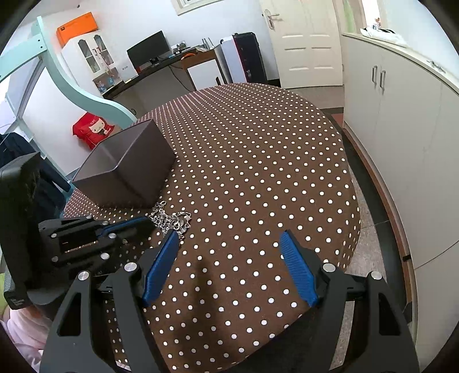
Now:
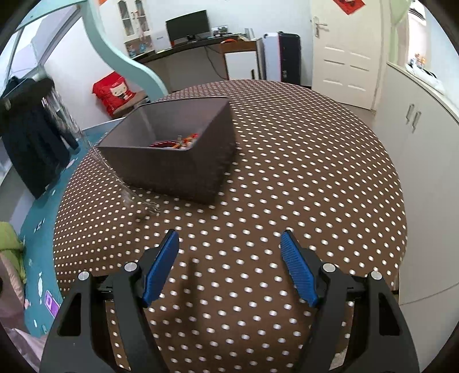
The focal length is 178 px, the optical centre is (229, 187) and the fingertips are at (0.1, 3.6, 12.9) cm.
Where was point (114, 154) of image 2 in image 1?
[84, 184]
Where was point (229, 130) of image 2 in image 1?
[163, 144]
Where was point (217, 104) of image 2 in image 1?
[142, 128]
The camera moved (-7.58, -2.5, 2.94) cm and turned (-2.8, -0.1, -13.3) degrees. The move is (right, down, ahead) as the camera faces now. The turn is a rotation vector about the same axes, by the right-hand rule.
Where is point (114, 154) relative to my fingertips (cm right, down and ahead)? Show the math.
Match in image 1: (84, 184)
Lens distortion: too large to triangulate
Depth by eye: about 15.8 cm
Right of the camera: about -12.3 cm
Down from the camera: about -3.5 cm
Offset = (right, down, depth) - fingertips = (-12.3, -3.5, 15.8) - (0.1, 3.6, 12.9) = (-12.4, -7.1, 2.9) cm
Between the fingers? no
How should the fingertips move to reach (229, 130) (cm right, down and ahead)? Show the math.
Match in image 1: (163, 144)
Lens distortion: too large to triangulate
Depth by eye: about 18.0 cm
Right of the camera: about 0.0 cm
Down from the camera: about -6.0 cm
Offset = (right, down, depth) - fingertips = (0.0, -6.0, 18.0) - (0.1, 3.6, 12.9) = (-0.1, -9.6, 5.1) cm
Between the fingers? no
